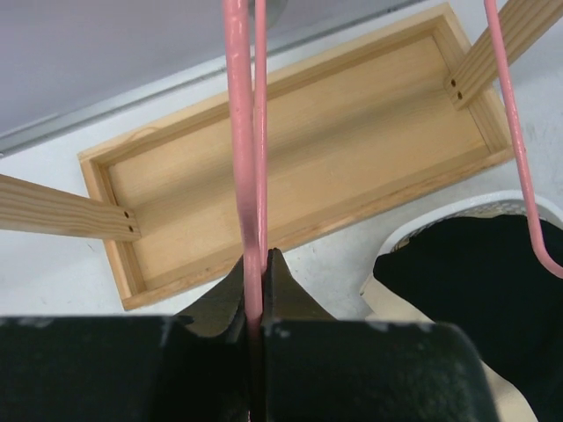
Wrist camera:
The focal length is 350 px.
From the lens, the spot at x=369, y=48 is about 19.4 in away.
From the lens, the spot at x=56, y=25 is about 16.1 in away.
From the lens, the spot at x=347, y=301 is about 19.1 in away.
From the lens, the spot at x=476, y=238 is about 15.2 in away.
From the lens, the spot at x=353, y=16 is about 21.9 in away.
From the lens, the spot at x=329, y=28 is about 21.9 in away.
